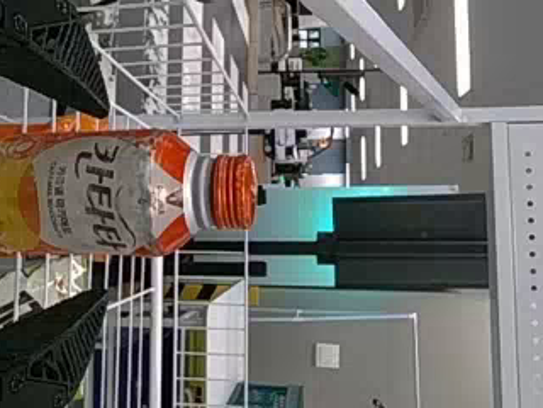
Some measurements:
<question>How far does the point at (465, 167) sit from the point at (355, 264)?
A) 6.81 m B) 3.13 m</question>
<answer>B</answer>
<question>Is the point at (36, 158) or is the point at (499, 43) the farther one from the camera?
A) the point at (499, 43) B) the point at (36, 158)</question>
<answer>A</answer>
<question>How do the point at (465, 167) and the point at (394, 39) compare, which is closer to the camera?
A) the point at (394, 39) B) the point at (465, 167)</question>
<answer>A</answer>
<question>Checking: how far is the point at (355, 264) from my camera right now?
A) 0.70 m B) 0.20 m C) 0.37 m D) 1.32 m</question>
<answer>D</answer>
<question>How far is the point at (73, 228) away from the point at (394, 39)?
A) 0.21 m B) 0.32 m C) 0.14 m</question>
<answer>A</answer>
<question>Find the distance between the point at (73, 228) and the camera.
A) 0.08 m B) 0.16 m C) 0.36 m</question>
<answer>B</answer>
